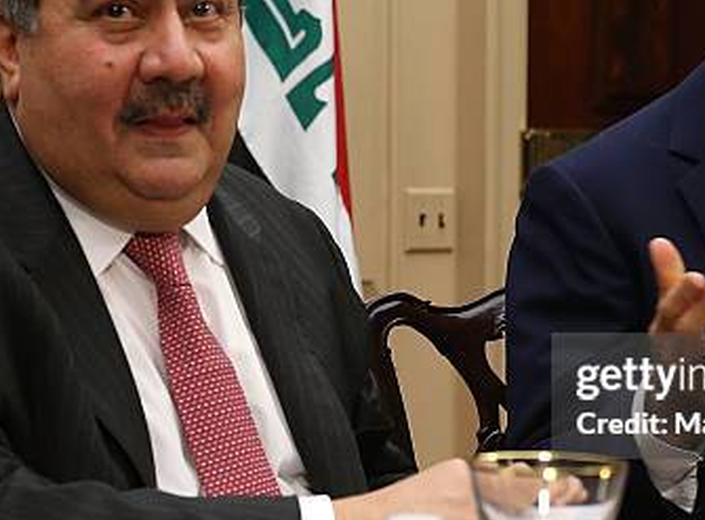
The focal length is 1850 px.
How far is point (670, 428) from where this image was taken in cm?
215

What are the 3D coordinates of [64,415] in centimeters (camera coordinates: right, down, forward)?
(-27, 14, 173)

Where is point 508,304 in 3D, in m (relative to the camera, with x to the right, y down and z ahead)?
(0.21, 0.06, 2.46)

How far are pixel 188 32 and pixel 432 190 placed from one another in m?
2.39

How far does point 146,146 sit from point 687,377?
627 mm

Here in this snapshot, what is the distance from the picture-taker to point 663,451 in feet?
7.18

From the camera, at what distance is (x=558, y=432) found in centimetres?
226

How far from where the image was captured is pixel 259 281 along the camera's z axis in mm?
2036

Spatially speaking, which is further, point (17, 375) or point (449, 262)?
point (449, 262)

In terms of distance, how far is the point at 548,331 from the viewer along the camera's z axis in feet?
7.79

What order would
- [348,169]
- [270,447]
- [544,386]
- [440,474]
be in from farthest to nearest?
1. [348,169]
2. [544,386]
3. [270,447]
4. [440,474]

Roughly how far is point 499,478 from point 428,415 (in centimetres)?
311

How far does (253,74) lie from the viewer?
3.42m

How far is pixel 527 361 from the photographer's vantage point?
2.36m

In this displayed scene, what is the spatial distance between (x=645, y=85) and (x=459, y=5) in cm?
66

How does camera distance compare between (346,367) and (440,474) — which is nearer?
(440,474)

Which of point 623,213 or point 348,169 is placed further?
point 348,169

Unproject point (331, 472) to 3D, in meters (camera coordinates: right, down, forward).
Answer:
(-0.02, 0.22, 1.95)

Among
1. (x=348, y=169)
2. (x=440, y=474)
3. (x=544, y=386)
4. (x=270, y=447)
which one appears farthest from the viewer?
(x=348, y=169)

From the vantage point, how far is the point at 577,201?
241 cm

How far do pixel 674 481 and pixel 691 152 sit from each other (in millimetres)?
490

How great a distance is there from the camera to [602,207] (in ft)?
7.95

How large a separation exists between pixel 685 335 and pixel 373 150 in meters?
2.37
